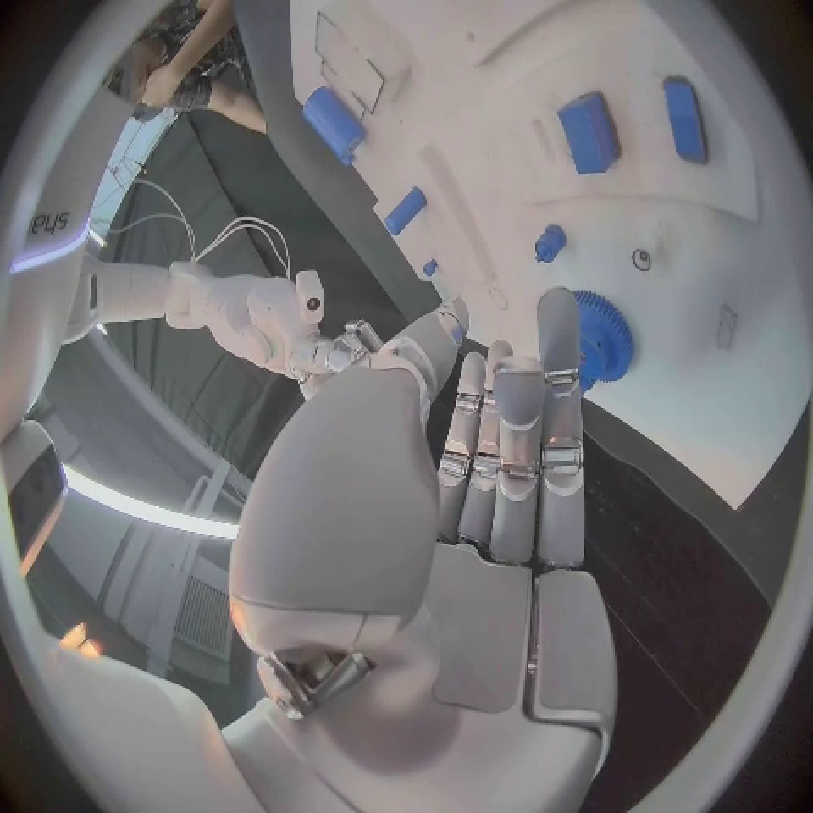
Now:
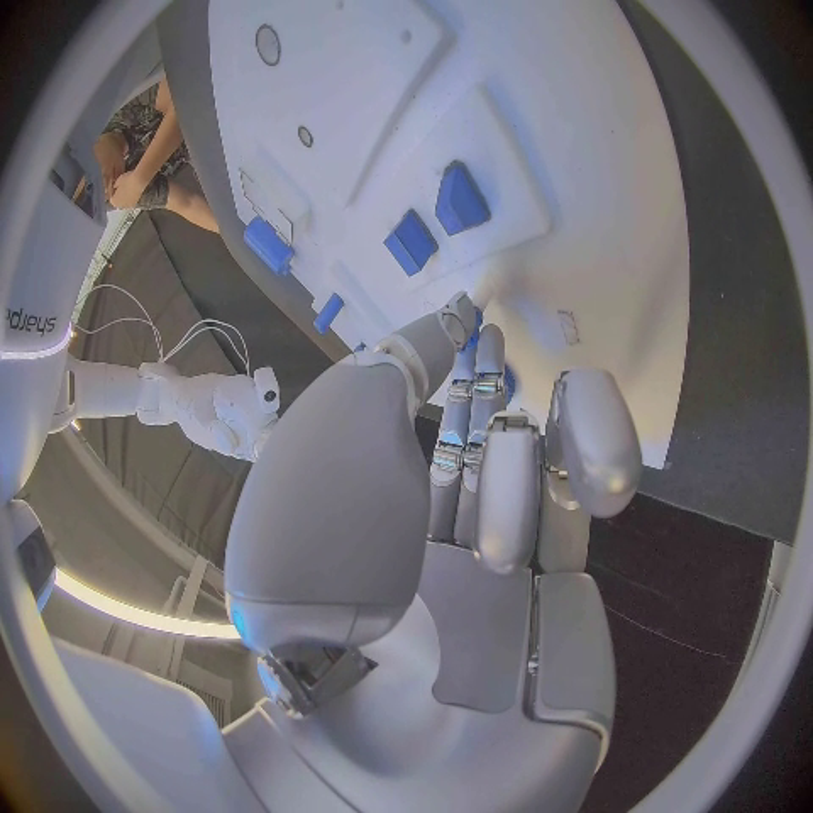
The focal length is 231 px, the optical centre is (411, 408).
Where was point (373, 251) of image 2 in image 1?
[504, 135]
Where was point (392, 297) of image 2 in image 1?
[504, 205]
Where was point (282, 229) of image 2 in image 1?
[362, 93]
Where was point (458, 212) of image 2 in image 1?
moved
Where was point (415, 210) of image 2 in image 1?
[605, 97]
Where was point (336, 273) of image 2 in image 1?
[427, 160]
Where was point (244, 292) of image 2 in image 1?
[289, 194]
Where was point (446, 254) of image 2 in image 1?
[628, 171]
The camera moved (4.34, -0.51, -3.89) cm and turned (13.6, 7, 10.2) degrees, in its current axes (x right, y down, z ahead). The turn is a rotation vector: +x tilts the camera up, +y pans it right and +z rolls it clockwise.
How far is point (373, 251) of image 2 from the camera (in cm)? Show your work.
Match in image 1: (504, 135)
Lens distortion: too large to triangulate
Depth by eye ≈ 15.2 cm
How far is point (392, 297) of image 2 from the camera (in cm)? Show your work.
Match in image 1: (504, 205)
Lens distortion: too large to triangulate
Depth by eye ≈ 18.6 cm
